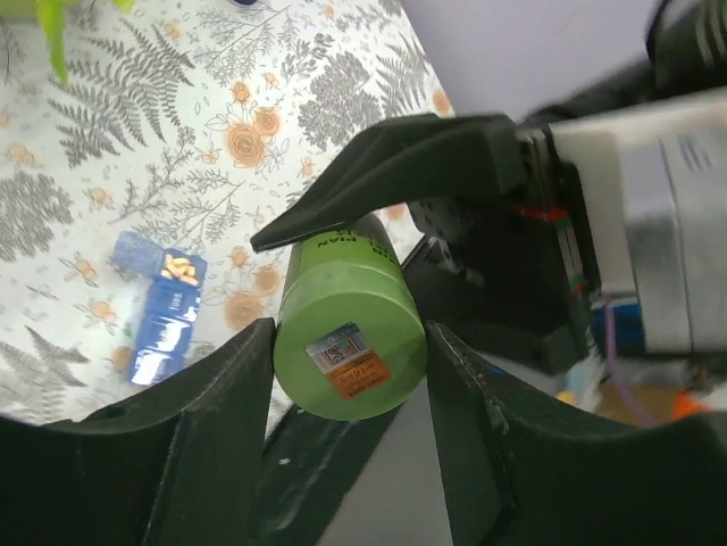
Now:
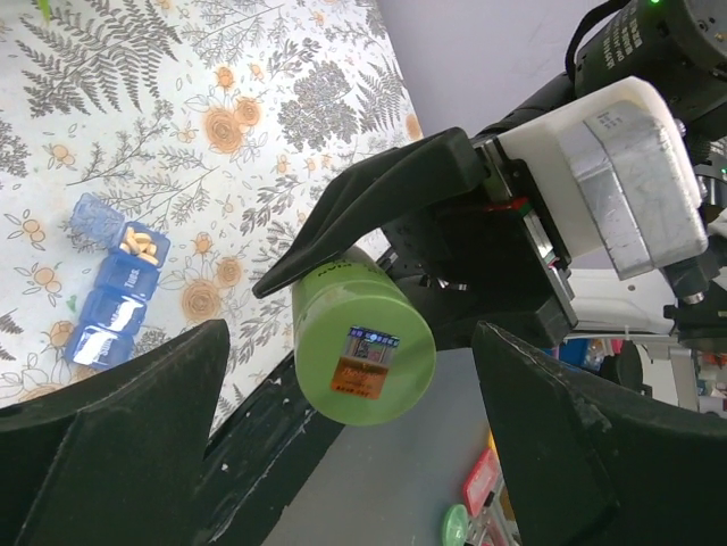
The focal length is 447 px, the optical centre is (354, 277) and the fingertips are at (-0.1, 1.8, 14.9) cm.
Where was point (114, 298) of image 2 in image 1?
[162, 321]
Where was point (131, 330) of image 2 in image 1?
[181, 349]
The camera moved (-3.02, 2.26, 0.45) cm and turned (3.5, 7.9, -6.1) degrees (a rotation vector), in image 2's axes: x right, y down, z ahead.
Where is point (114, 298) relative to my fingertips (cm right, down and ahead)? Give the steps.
Same point in image 1: (162, 321)
Lens distortion: small
Without the rotation = (162, 321) rotated by (-3.5, -7.9, 6.1) degrees = (77, 327)
Shift in x = 77 − 114 = -37 px
Pixels from centre = 77 − 354 = -277 px
Depth = (focal length × move right − pixels from centre × move ahead) / shift = (447 × (-3.02) − (-277) × 0.45) / (-37) = (-1349.94 − (-124.65)) / (-37) = -1225.29 / (-37) = 33.1 cm
Right of the camera ≈ -18.0 cm
Down from the camera ≈ 1.6 cm
Offset = (right, down, depth) − fingertips = (-18.0, 1.6, 33.1) − (-0.1, 1.8, 14.9) = (-17.9, -0.2, 18.2) cm
Between the fingers? no
